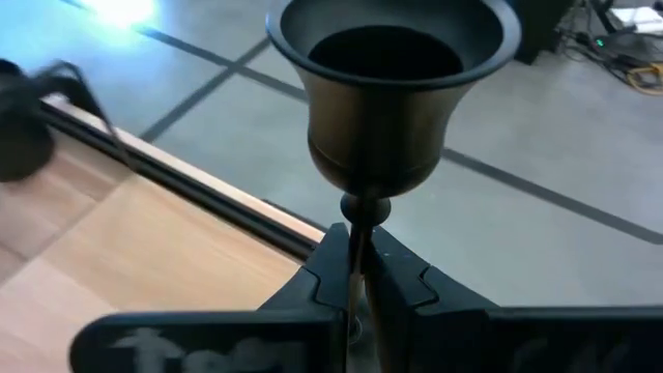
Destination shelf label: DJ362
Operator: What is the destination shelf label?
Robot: The destination shelf label is DJ362.
Operator: What distance separates pixel 464,48 from the camera (mm)? Leave out the unit.
Robot: 80
Operator: Which of pixel 652,326 and the black candle stick holder @ 392,93 is the camera farther from?
Robot: black candle stick holder @ 392,93
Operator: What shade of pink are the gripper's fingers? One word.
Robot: Black
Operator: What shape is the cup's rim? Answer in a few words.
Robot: Round and flared outward
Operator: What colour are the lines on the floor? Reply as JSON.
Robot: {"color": "dark grey"}
